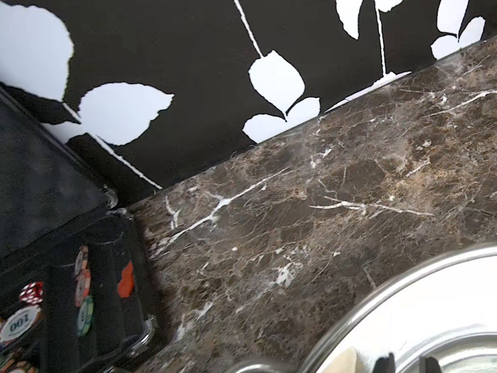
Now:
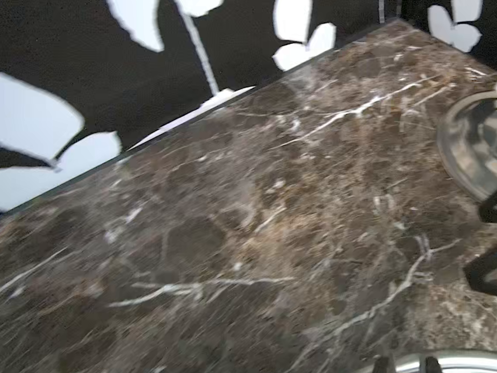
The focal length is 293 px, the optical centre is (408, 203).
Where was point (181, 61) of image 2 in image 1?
[368, 47]
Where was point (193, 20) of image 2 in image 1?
[380, 15]
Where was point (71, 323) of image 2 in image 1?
[289, 212]
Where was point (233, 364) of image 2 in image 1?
[384, 264]
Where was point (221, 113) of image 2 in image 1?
[387, 89]
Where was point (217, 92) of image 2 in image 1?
[385, 74]
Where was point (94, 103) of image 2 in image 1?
[313, 76]
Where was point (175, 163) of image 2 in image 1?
[354, 121]
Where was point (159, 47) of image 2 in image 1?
[357, 36]
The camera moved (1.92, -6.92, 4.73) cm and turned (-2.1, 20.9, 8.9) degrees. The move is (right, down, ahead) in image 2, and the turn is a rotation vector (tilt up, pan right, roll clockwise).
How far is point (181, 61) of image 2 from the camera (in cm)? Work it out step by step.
In image 1: (368, 47)
Lens distortion: small, but non-square pixels can throw off triangulation
Depth by eye: about 40.6 cm
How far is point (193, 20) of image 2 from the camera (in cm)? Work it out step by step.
In image 1: (380, 15)
Lens distortion: small, but non-square pixels can throw off triangulation
Depth by eye: about 39.4 cm
